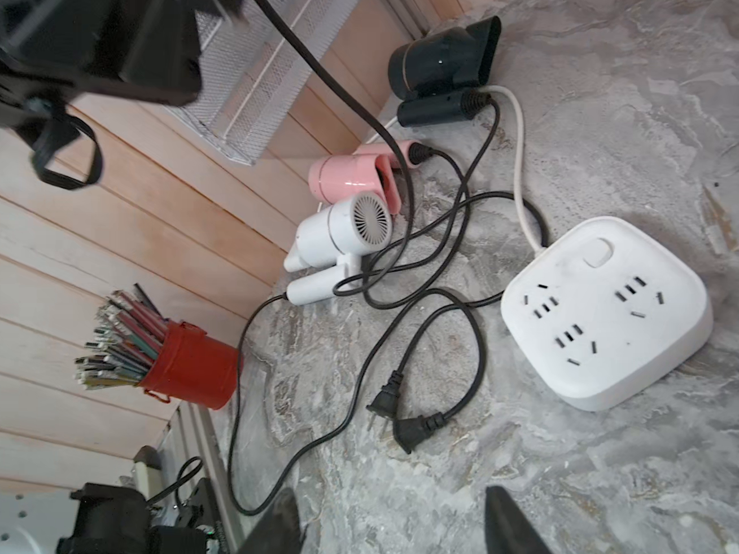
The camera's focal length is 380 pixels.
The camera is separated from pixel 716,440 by 176 mm.
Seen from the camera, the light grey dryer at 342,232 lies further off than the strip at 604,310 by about 217 mm.
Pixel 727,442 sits 173 mm from the camera.
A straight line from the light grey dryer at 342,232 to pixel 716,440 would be 349 mm long.
